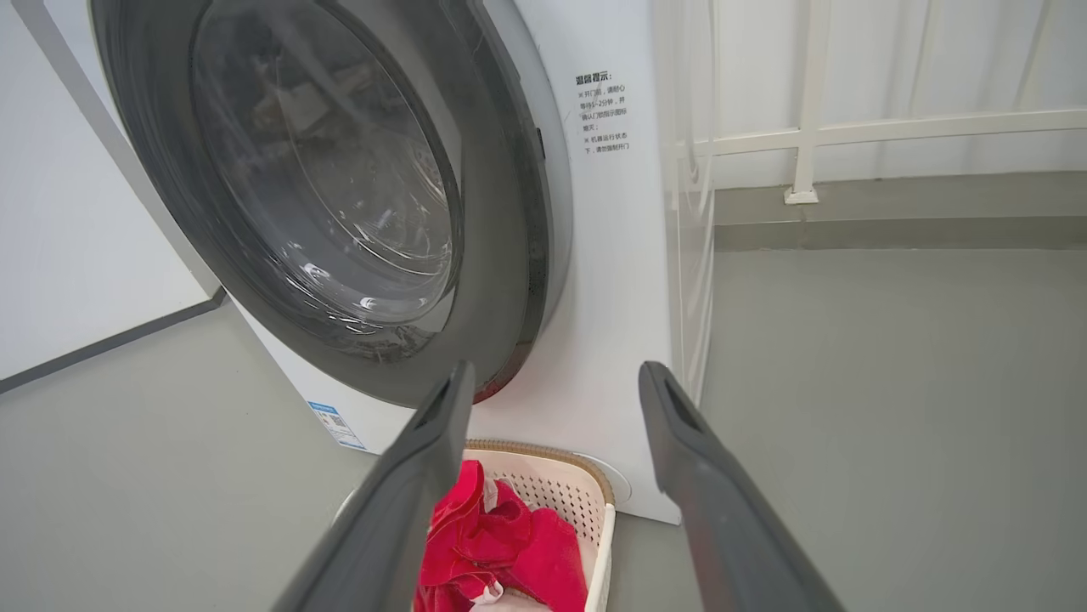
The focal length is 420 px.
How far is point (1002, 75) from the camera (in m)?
0.82
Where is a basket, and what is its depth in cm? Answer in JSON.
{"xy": [560, 483], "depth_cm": 48.3}
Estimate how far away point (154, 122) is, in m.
0.39
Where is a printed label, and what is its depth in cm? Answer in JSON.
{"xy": [601, 92], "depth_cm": 25.9}
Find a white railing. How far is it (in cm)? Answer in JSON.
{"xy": [805, 137], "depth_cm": 95.8}
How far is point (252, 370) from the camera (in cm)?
109.3
